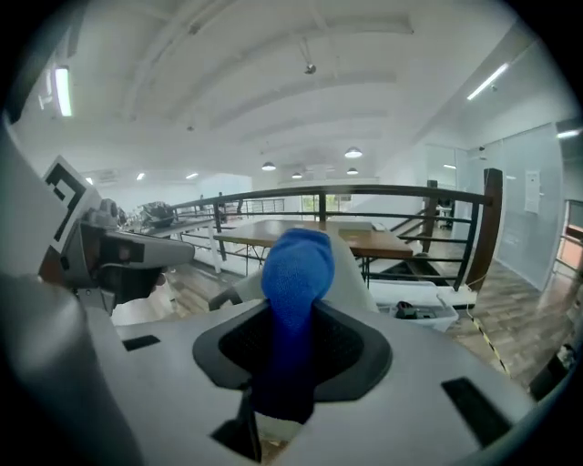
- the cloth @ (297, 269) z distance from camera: 4.3 in.
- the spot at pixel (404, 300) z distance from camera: 35.2 in.
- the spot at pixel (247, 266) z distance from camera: 66.8 in.
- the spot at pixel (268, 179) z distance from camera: 247.3 in.
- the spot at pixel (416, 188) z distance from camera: 31.8 in.
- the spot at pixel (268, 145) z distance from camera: 188.4 in.
